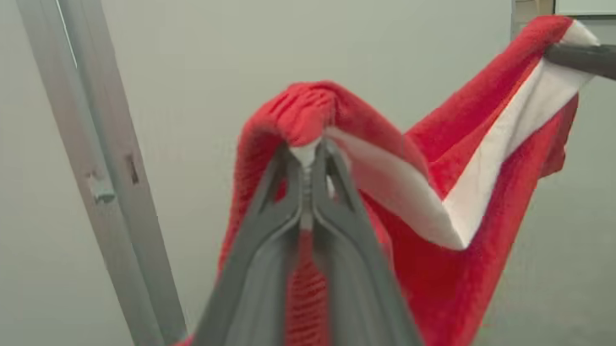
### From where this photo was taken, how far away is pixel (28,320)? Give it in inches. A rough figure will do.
16

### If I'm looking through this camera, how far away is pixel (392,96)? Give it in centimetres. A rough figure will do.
76

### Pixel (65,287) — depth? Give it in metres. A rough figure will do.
0.43

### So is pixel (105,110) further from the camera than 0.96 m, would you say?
no

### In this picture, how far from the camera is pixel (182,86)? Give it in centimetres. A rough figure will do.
47

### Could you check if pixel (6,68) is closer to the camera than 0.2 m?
no

